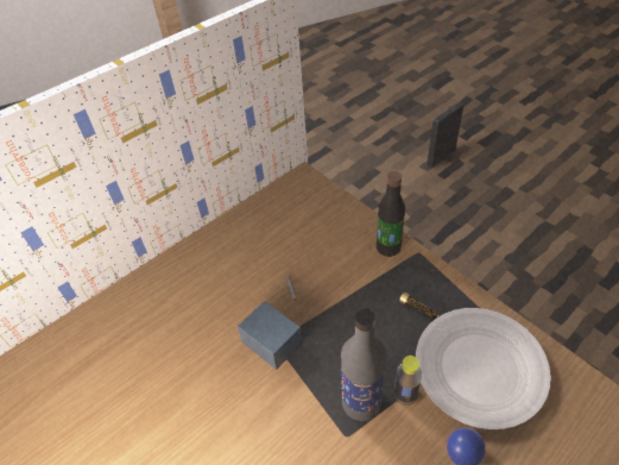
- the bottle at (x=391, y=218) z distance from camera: 119.9 centimeters.
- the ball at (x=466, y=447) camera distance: 94.0 centimeters.
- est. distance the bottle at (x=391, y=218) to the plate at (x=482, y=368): 36.0 centimeters.
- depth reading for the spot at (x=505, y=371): 109.0 centimeters.
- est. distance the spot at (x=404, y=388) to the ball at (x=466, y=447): 14.3 centimeters.
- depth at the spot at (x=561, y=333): 209.1 centimeters.
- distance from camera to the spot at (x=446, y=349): 113.0 centimeters.
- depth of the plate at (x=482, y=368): 109.8 centimeters.
